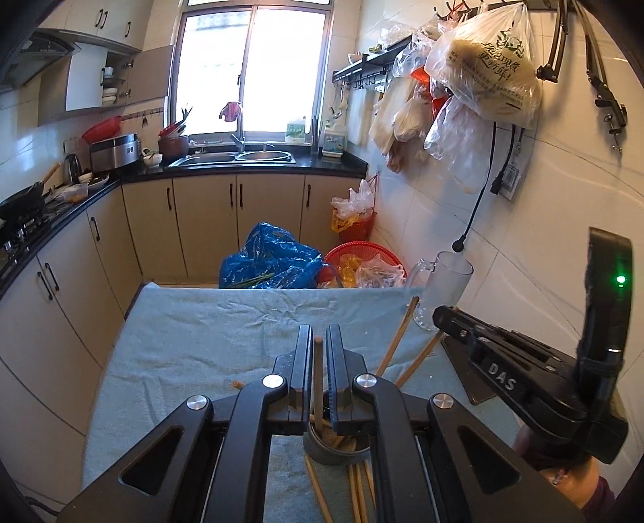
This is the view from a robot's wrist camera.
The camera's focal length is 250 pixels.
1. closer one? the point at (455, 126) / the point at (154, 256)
point at (455, 126)
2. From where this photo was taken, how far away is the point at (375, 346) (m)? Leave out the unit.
0.426
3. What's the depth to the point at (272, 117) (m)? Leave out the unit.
1.575
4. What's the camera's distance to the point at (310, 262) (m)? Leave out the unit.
0.722
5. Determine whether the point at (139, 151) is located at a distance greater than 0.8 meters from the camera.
yes
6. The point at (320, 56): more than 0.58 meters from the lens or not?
yes
